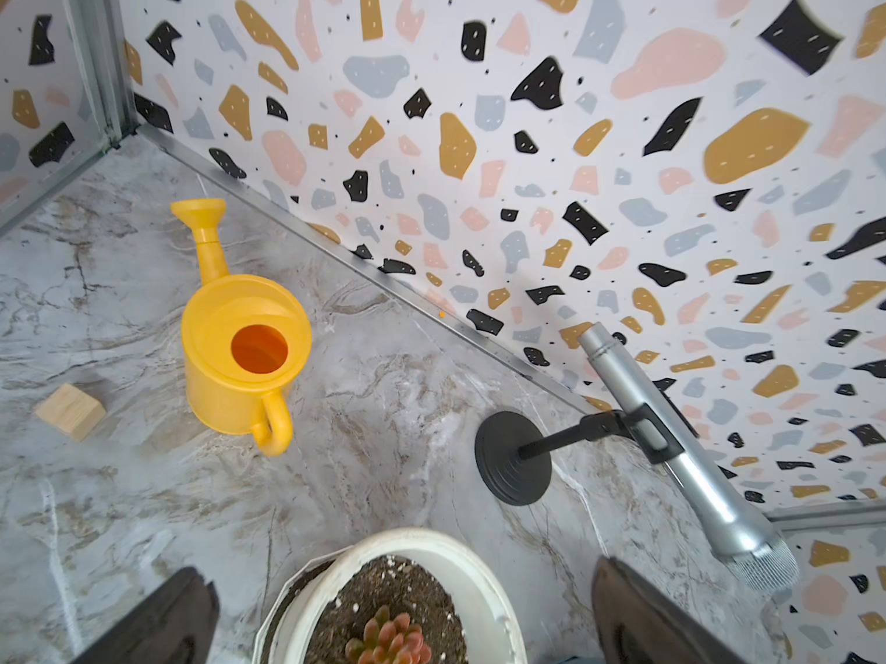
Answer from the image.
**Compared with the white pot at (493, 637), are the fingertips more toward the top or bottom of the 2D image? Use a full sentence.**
The fingertips are nearer the top of the 2D image than the white pot at (493, 637).

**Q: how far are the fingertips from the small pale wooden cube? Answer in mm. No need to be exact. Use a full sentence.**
The small pale wooden cube is located 344 millimeters from the end effector's fingertips.

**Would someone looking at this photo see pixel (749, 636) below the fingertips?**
Yes.

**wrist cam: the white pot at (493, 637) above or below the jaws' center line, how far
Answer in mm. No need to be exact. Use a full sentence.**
Looking through the wrist camera, the vertical separation between the gripper's forward line and the white pot is 200 millimeters down.

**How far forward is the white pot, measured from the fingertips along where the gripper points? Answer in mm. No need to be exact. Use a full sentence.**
Along the gripper's pointing direction, the white pot lies ahead of the fingertips by 103 millimeters.

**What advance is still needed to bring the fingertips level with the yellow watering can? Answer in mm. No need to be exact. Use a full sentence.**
Projected onto the approach axis, the distance from the fingertips to the yellow watering can comes to 222 millimeters.

